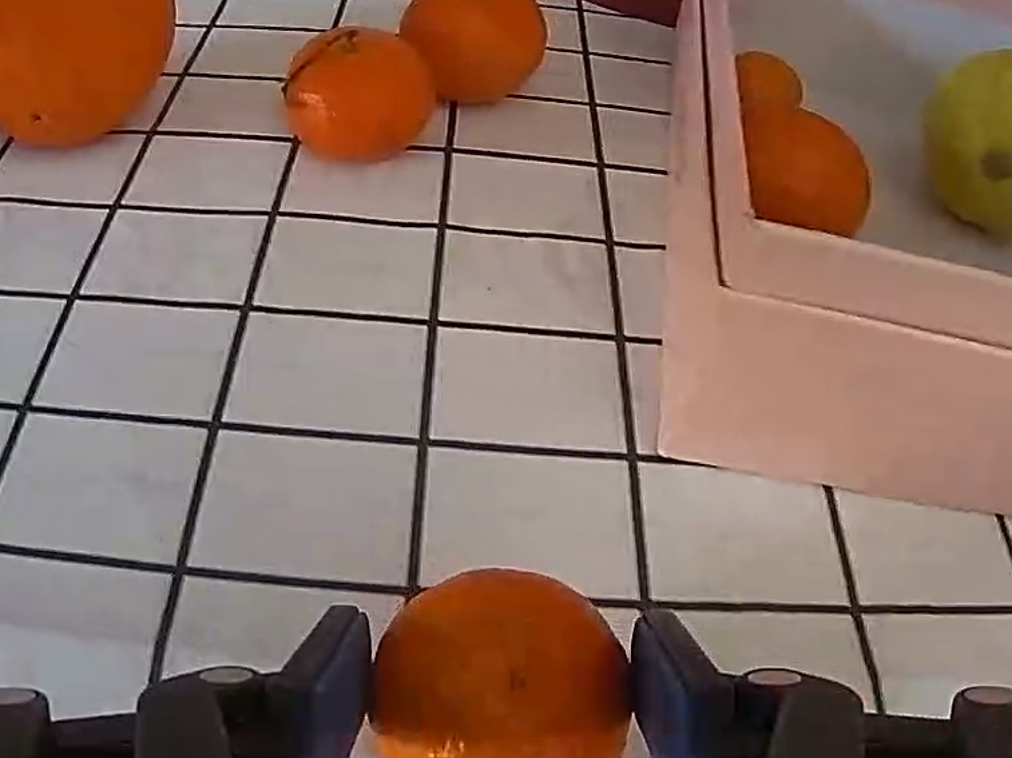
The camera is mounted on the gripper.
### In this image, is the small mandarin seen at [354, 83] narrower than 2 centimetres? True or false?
false

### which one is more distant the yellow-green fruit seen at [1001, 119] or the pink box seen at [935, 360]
the yellow-green fruit

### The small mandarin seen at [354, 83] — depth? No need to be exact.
around 27 centimetres

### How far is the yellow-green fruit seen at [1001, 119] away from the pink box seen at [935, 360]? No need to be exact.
around 13 centimetres

